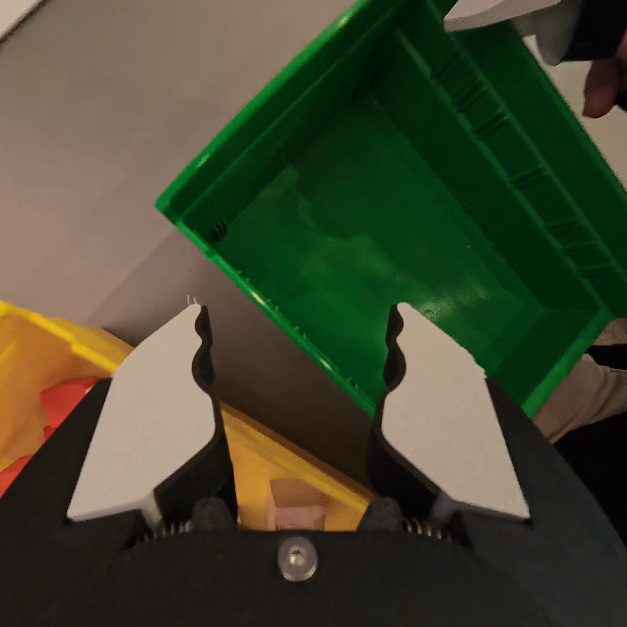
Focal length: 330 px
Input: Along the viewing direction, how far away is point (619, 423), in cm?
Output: 34.6 centimeters
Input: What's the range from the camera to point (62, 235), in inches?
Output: 9.0 inches
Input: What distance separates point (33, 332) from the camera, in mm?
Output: 161 millimeters
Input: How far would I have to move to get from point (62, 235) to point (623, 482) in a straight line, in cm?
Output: 48.5 centimeters
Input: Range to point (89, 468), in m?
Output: 0.062 meters
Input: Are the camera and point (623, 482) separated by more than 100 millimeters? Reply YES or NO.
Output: YES
